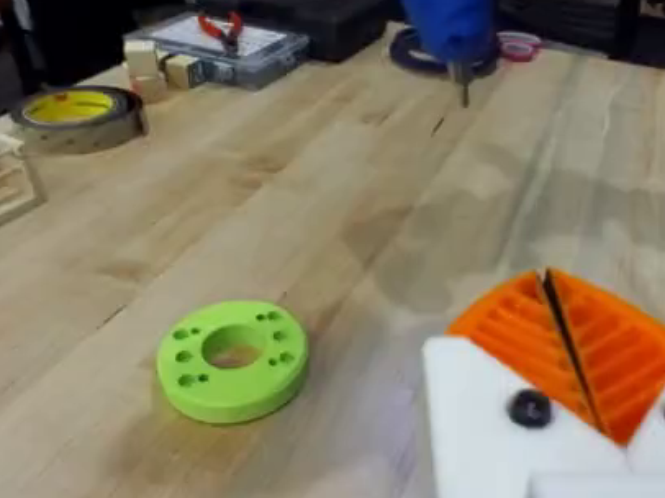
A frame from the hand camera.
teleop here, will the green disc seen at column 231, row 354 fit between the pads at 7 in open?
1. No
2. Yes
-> 2.
